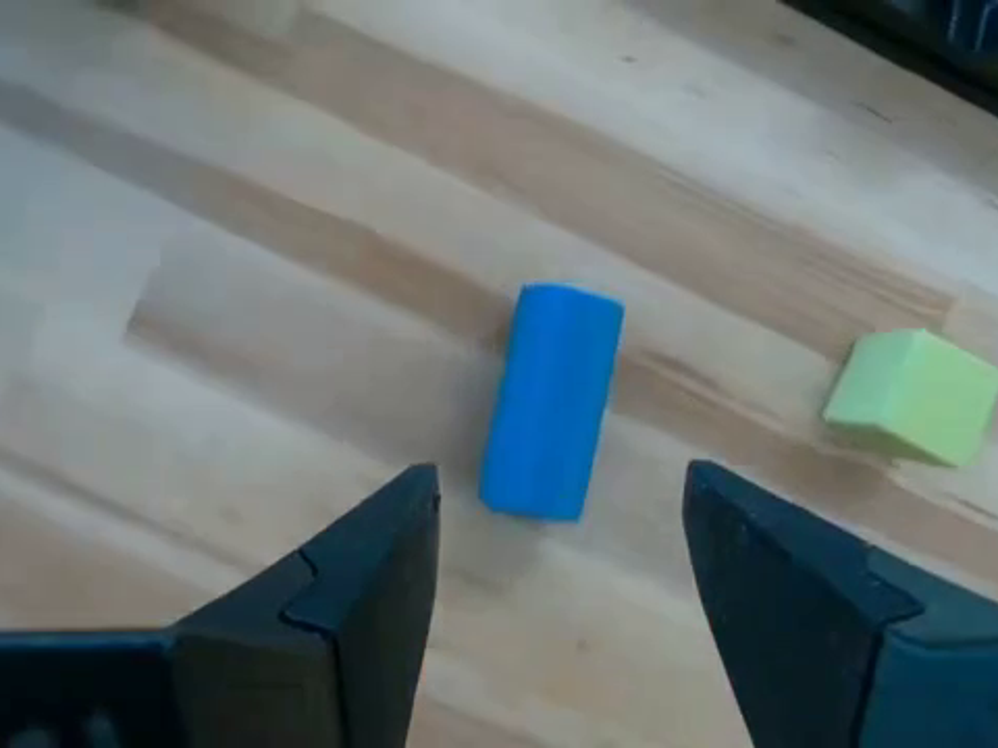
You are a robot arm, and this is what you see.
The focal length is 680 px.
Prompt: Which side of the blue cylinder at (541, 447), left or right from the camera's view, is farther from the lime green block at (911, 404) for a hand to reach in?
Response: left

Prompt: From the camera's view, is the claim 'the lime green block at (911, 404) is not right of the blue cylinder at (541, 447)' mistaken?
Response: yes

